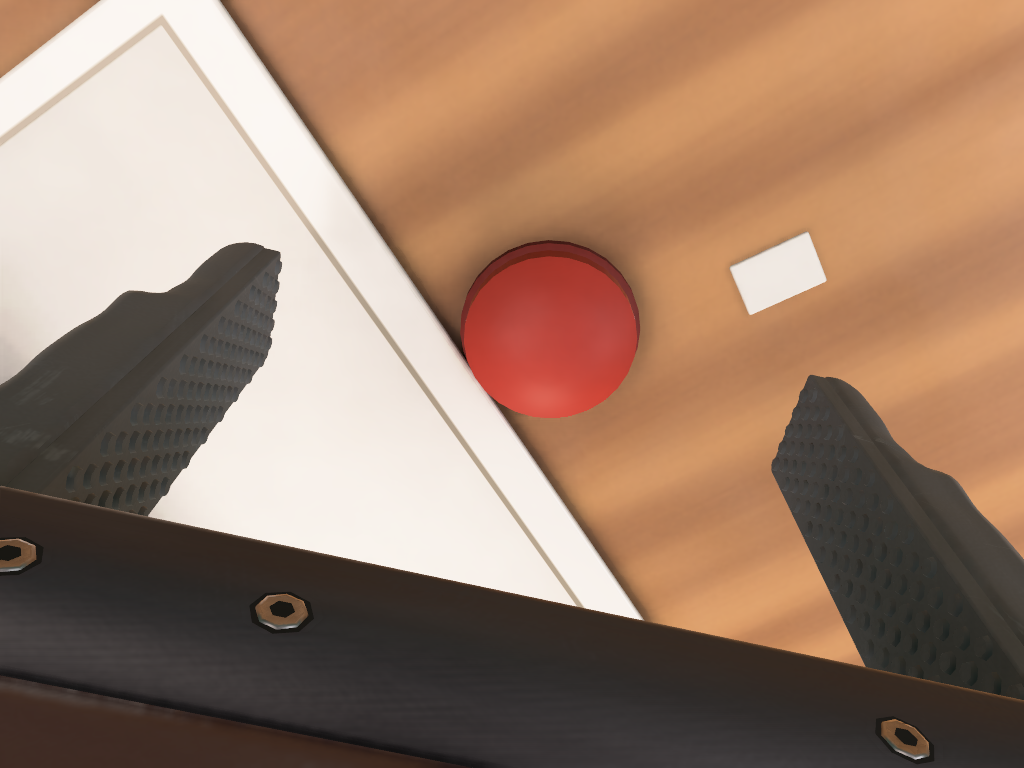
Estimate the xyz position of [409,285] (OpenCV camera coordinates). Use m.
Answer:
(-0.026, -0.025, 0.225)

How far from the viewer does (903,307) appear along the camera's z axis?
22.8 cm

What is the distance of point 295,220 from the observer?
22.2cm

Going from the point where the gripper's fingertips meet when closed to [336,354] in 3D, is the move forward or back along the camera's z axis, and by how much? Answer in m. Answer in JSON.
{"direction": "forward", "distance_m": 0.051}

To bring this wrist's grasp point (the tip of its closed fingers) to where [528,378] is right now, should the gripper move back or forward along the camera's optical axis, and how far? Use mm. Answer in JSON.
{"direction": "forward", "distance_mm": 34}

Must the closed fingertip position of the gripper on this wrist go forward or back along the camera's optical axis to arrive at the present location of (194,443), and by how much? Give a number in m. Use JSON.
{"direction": "back", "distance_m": 0.042}

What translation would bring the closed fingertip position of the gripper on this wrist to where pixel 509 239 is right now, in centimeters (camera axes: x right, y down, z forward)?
(-0.6, -3.3, 3.8)

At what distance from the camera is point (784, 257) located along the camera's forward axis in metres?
0.222

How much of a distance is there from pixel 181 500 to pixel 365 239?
99 millimetres

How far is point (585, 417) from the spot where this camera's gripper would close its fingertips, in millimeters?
61

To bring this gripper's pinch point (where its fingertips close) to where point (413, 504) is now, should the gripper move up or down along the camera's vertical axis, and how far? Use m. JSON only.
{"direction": "down", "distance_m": 0.039}

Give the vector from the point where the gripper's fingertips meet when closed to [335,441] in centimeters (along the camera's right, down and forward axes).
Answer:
(-5.5, 2.0, 6.1)

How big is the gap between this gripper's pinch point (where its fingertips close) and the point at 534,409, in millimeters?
44

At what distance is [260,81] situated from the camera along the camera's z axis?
0.675 feet

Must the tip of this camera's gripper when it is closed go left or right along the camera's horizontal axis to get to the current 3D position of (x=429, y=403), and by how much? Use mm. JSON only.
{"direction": "left", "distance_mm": 28}

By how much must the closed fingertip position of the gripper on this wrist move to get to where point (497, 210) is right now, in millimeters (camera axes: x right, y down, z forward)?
(-9, -39, 35)

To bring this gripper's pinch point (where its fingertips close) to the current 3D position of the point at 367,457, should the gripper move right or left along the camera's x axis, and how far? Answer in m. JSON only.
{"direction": "left", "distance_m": 0.046}

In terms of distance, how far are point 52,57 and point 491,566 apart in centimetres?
17.5

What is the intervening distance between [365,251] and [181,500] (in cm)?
9.6

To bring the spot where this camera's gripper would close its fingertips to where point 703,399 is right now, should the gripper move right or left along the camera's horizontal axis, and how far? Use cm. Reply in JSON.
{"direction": "right", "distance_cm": 4.7}
